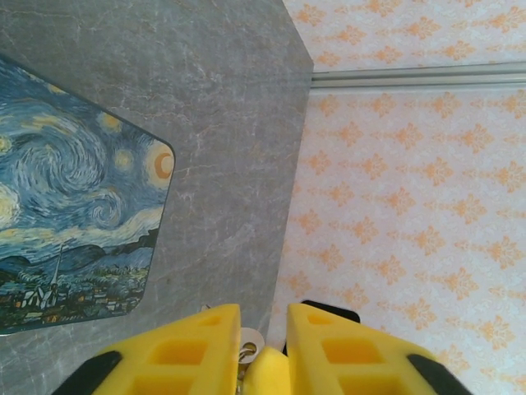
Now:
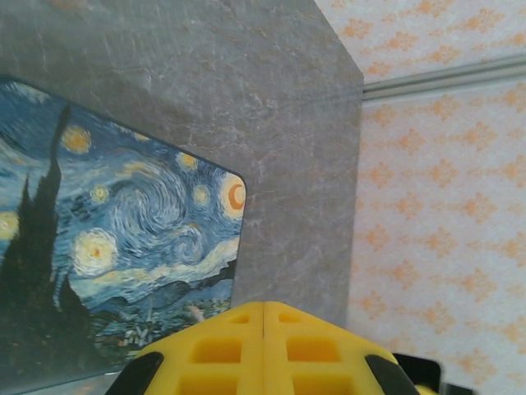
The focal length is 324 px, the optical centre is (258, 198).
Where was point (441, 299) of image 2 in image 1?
[360, 281]
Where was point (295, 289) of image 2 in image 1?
[224, 264]
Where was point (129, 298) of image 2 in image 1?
[31, 258]
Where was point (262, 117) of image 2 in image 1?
[204, 89]
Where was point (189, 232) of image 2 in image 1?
[107, 196]
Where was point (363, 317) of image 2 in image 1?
[290, 295]
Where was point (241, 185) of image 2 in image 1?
[169, 154]
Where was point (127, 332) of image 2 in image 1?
[27, 294]
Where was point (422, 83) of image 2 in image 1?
[366, 79]
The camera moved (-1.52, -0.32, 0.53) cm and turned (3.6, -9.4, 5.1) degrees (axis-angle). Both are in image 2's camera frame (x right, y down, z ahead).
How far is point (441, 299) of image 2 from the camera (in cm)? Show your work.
Match in image 1: (360, 281)
Lens distortion: small
Corrected for the turn = (360, 281) rotated by (-3.6, 9.4, -5.1) degrees = (434, 297)
Shift in x = 434 - 441 = -7 px, too small to triangulate
Estimated depth ≈ 61.5 cm
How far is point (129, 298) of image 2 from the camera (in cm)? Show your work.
Match in image 1: (31, 258)
Lens distortion: small
Corrected for the turn = (31, 258) rotated by (-3.6, 9.4, -5.1) degrees = (106, 289)
Shift in x = 106 - 129 = -23 px
Pixels from centre = 106 - 258 = -152 px
Depth = (focal length * move right - pixels from centre * move ahead) / shift = (324 * (-1.52) - (-152) * 0.53) / (-23) = (-492.48 - (-80.56)) / (-23) = -411.92 / (-23) = 17.9 cm
